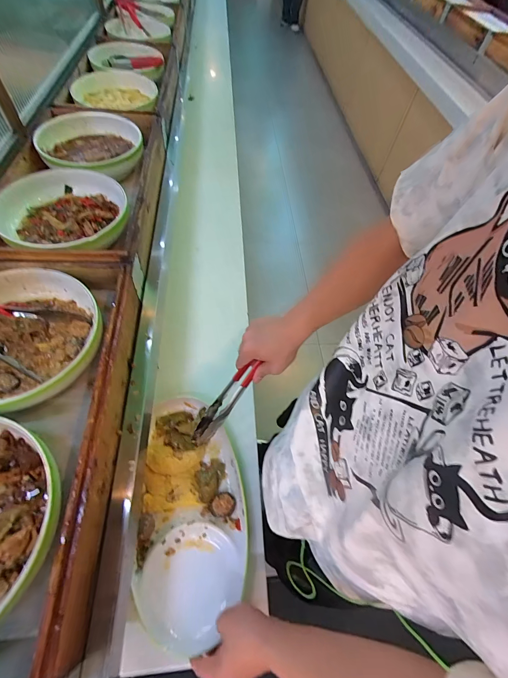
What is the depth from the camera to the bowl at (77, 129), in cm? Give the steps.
Edge pixels: (33, 134), (142, 154)
Actual size parallel to the image plane ≈ 26.8 cm
Apparent size = √((142 - 33)² + (154 - 134)²) = 111 px
Focal length ≈ 300 px
Distance = focal length · actual size / apparent size = 300 · 26.8 / 111 = 72.4 cm
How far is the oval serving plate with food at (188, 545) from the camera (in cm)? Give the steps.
Edge pixels: (195, 402), (165, 650)
Actual size parallel to the image plane ≈ 43.6 cm
Apparent size = √((195 - 165)² + (650 - 402)²) = 250 px
Distance = focal length · actual size / apparent size = 300 · 43.6 / 250 = 52.3 cm
